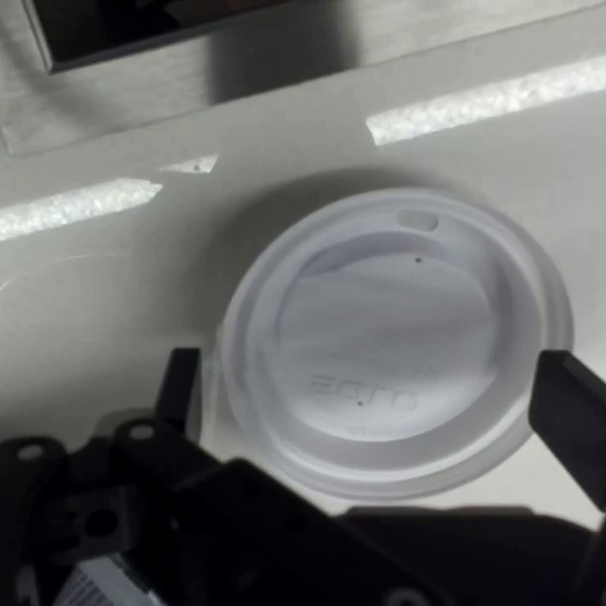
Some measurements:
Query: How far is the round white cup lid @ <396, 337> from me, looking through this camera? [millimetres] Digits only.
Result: 164
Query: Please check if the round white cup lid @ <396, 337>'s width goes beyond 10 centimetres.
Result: No
